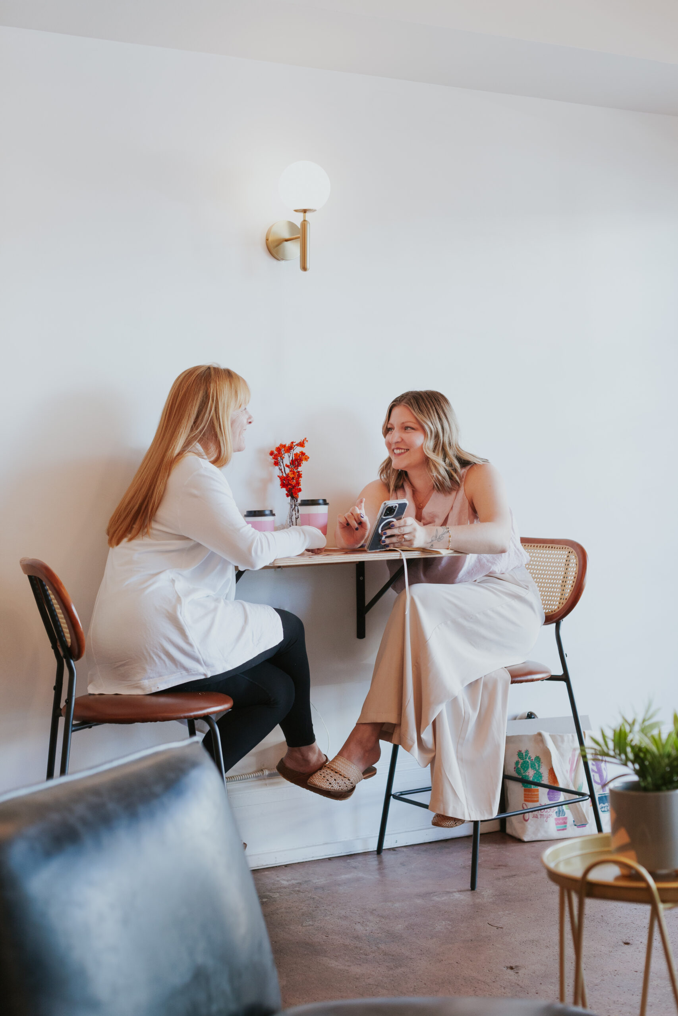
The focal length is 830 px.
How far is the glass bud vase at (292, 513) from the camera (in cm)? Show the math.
Endpoints: (292, 496), (289, 527)
Actual size ~ 9.9 cm
Size in the image = sqrt((292 - 289)**2 + (527 - 496)**2) = 31 px
Depth = focal length * actual size / size in the image = 830 * 9.9 / 31 = 265.1 cm
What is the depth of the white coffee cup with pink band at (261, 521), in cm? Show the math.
Endpoints: (245, 519), (274, 519)
Actual size ~ 8.6 cm
Size in the image = 274 - 245 = 29 px
Depth = focal length * actual size / size in the image = 830 * 8.6 / 29 = 246.1 cm
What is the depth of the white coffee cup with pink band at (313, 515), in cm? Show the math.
Endpoints: (324, 498), (324, 535)
Actual size ~ 11.0 cm
Size in the image = 535 - 498 = 37 px
Depth = focal length * actual size / size in the image = 830 * 11.0 / 37 = 246.8 cm
